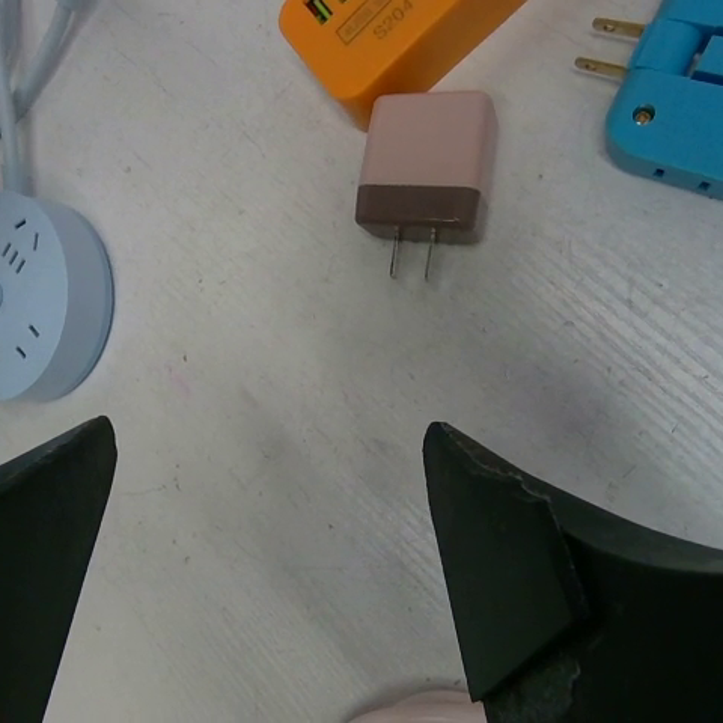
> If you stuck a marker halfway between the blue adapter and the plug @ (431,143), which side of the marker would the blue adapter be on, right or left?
right
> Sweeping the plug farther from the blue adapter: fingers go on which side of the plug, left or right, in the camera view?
right
